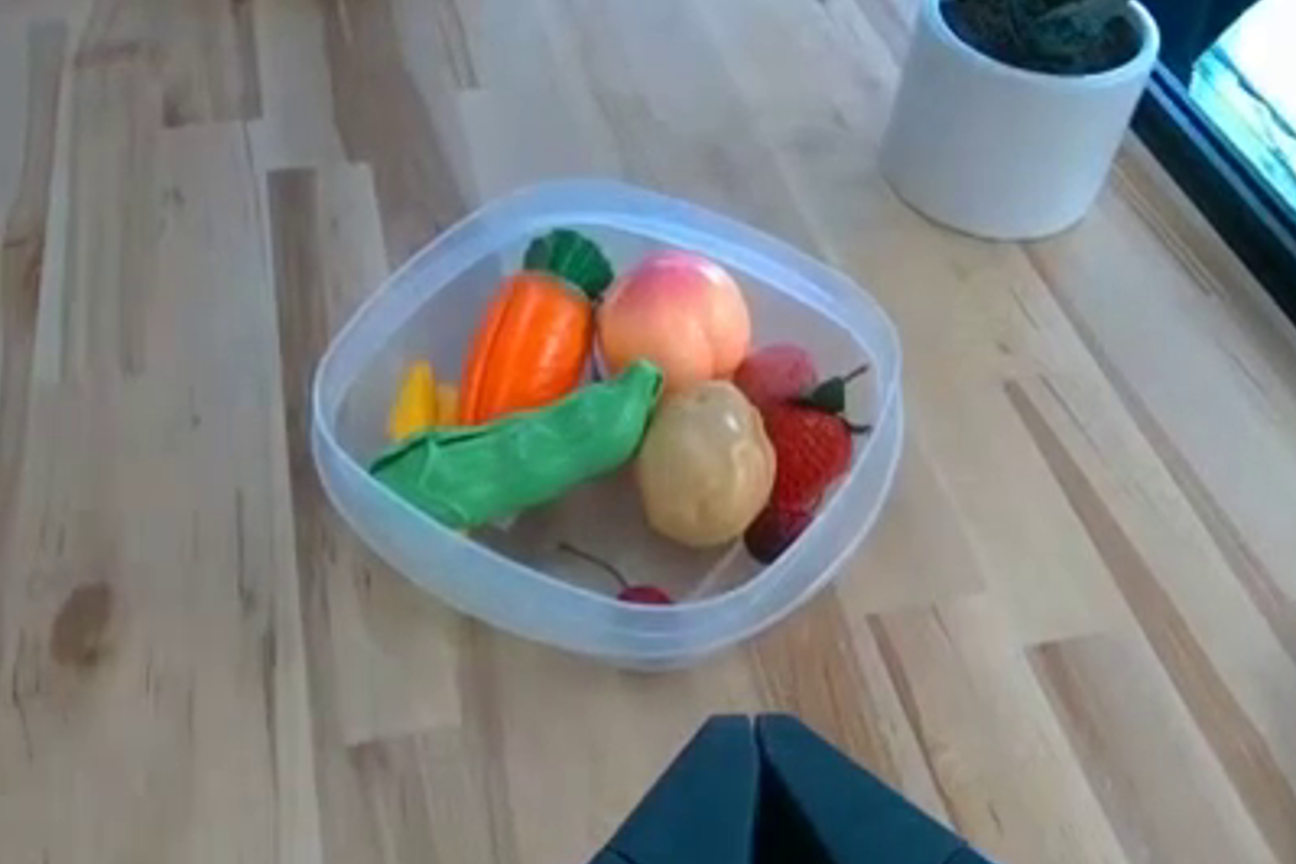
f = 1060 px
Tell me how wide the tupperware @ [501, 573] is. (Unit: metres) Just the number.
Answer:
0.197
How far is the beige potato @ [703, 459] located from the tupperware @ [501, 573] in metres? Just the number.
Answer:
0.074
How much jaw opening does the beige potato @ [703, 459] require in metres? Just the number.
Answer:
0.044
